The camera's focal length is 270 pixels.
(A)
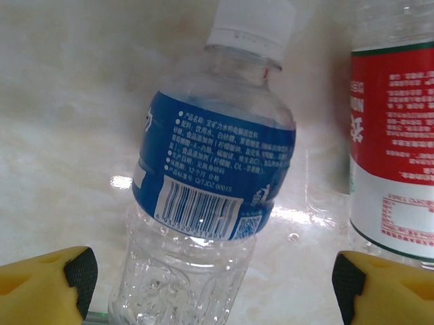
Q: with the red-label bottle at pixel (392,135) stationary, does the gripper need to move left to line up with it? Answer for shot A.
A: Nope.
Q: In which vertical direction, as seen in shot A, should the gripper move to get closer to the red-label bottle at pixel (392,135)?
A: Up.
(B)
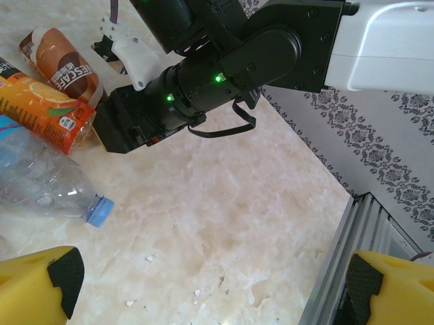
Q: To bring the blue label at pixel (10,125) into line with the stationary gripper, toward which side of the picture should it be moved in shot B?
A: Right.
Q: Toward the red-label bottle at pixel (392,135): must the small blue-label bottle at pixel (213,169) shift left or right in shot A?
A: Right.
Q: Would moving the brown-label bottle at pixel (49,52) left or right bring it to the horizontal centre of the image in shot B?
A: Right.
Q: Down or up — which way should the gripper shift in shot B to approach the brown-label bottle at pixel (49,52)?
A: Up.
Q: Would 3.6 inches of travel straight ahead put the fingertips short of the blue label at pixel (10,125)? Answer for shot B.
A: Yep.
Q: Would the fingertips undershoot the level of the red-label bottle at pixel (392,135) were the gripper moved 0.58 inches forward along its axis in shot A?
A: Yep.
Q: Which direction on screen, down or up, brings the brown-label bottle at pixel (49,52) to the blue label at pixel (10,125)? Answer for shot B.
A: Down.
